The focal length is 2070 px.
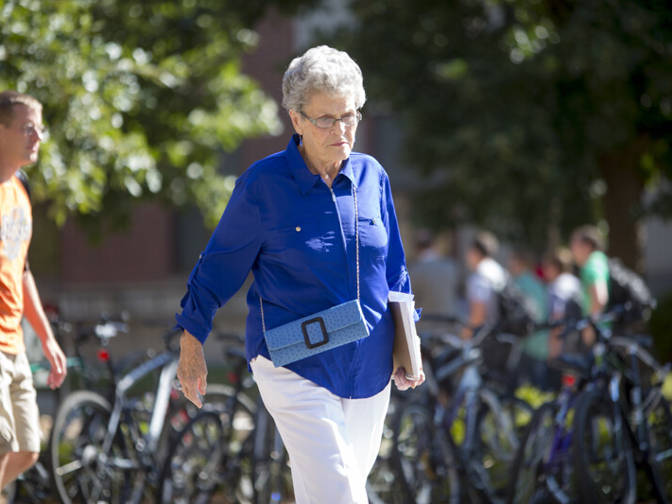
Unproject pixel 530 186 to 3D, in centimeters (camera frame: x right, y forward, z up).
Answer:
(200, 2125, 67)

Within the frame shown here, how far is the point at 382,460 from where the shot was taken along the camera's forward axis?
12351 millimetres

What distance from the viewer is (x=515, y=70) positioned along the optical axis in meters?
21.0

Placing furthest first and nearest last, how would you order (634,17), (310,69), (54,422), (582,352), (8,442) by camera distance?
1. (582,352)
2. (634,17)
3. (54,422)
4. (8,442)
5. (310,69)

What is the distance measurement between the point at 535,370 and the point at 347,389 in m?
18.2

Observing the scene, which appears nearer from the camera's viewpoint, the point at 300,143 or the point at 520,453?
the point at 300,143

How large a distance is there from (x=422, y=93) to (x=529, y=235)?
1.94 metres

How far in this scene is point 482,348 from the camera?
14006 millimetres

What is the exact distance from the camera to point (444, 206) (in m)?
24.4

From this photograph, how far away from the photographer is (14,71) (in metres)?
12.8

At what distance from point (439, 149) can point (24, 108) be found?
1337 centimetres

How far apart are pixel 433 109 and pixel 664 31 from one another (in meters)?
4.72

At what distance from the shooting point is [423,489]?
12382 millimetres

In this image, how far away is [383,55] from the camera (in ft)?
74.0

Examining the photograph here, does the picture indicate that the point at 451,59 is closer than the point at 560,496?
No

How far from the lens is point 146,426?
1283 cm

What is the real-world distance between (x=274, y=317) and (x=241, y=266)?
20cm

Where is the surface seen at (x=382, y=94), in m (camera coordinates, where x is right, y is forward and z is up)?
(0.50, 22.55, 1.72)

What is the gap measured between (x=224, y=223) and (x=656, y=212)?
1486 centimetres

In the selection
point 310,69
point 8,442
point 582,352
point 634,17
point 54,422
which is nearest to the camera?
point 310,69

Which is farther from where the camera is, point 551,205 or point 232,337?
point 551,205

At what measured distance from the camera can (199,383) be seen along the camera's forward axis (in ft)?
22.1

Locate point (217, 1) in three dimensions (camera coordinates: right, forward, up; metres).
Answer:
(-1.27, 22.33, 2.70)
